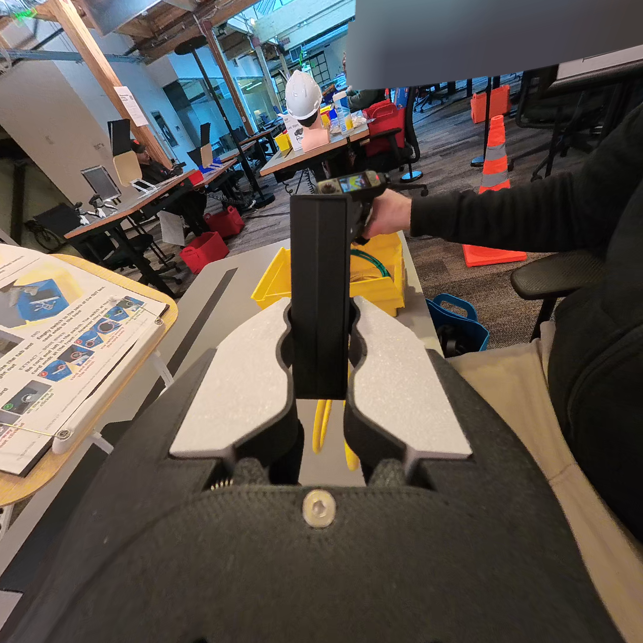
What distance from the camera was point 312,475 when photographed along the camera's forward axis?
0.361 meters

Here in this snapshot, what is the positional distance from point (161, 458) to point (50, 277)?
21.66 inches

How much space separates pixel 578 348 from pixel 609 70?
514mm

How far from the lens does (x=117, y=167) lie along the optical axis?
7.407 ft

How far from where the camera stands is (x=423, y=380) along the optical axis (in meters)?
0.080

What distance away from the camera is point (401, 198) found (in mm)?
489

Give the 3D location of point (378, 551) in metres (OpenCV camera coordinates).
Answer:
(0.009, 0.037, 0.044)

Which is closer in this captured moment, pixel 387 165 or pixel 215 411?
pixel 215 411

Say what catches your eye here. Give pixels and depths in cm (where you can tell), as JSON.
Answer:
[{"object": "wooden stand", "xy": [165, 305], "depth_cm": 48.7}, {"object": "yellow cord", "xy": [323, 428]}, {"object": "black switch", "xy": [318, 295], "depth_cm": 10.9}, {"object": "grey table", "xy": [222, 295], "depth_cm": 84.1}, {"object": "blue bag", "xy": [455, 323], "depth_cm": 102.5}]

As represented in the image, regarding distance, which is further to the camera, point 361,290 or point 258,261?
point 258,261

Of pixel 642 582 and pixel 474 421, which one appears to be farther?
pixel 642 582

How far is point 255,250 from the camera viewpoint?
102.2cm

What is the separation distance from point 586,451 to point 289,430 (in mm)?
344

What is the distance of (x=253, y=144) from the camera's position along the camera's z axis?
4.610 meters

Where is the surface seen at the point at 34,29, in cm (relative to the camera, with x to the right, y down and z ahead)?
(-465.9, -474.1, 437.7)

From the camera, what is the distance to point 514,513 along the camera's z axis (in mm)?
52

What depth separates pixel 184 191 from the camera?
2711mm

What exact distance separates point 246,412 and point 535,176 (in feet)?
9.040
